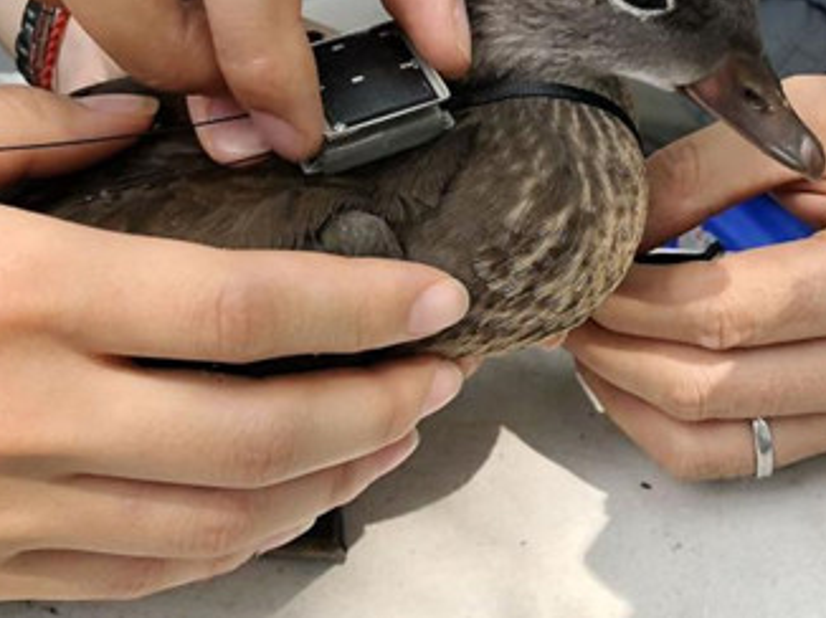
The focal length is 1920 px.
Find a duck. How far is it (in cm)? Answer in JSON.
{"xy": [502, 150], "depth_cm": 36.8}
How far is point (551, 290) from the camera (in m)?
0.361
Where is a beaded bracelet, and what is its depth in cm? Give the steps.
Pixel: (41, 41)
Edges: (36, 87), (44, 6)
Apparent size = √((44 - 36)² + (87 - 6)²) = 81 px
Real size ≈ 1.8 cm
Depth = focal length · real size / apparent size = 1920 · 1.8 / 81 = 42.7 cm
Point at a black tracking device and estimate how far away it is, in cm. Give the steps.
Pixel: (376, 100)
Edges: (340, 170), (404, 36)
Apparent size = √((404 - 340)² + (170 - 36)²) = 148 px
Real size ≈ 2.7 cm
Depth = focal length · real size / apparent size = 1920 · 2.7 / 148 = 35.0 cm
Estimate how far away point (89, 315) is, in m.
0.307
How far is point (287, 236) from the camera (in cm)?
34.9
